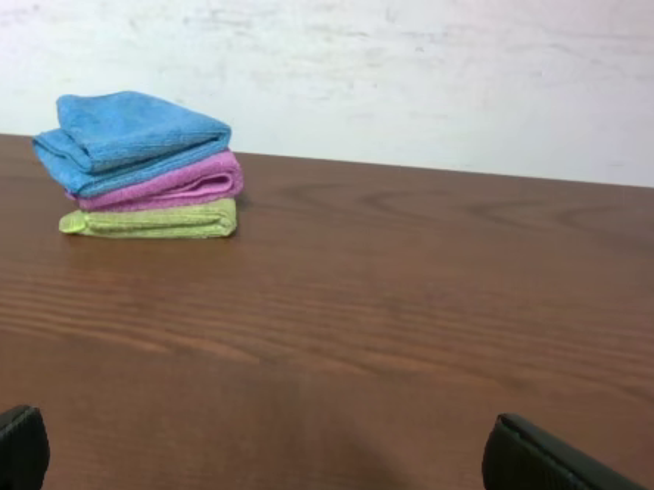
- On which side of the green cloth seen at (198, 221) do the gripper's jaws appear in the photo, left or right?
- Right
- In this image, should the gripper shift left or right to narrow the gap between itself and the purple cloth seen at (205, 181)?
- Left
